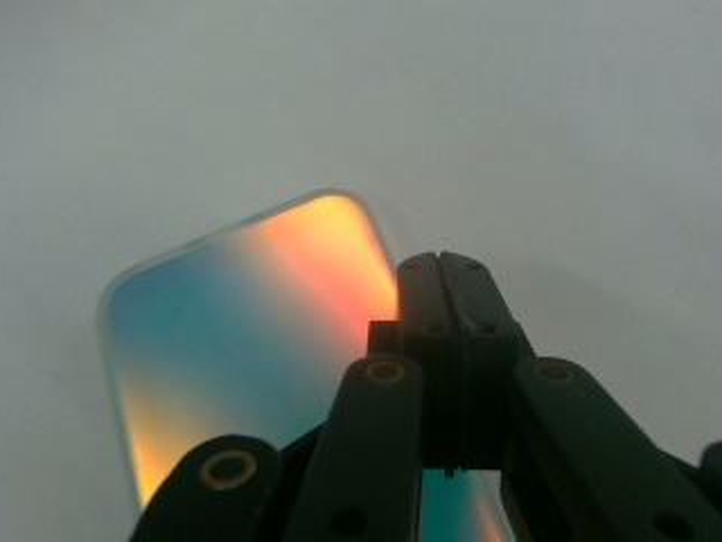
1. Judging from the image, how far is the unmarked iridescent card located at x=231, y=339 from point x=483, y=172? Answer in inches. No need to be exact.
3 inches
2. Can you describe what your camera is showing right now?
A flat, card-like object with rounded corners and a shiny gradient of blue, orange and pink lies on a plain pale grey surface. My dark gripper reaches in from the bottom of the view with its fingers together, covering part of the object.
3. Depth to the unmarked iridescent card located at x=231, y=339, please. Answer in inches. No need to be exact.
5 inches
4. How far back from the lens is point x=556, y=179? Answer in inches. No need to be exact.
5 inches
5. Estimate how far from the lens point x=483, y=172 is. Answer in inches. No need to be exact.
5 inches
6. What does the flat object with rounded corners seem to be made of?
It seems to be made of smooth, glossy plastic or glass, though I can't be certain.
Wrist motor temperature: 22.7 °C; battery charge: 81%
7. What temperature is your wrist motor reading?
22.7 °C
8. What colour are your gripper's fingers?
They are black or very dark grey.
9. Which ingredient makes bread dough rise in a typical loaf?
Yeast
